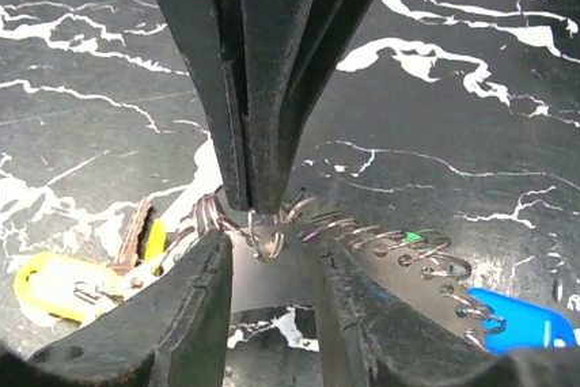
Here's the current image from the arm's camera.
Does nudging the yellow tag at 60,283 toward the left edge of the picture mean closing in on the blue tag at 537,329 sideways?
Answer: no
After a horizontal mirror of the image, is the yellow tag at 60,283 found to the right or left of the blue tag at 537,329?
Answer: right
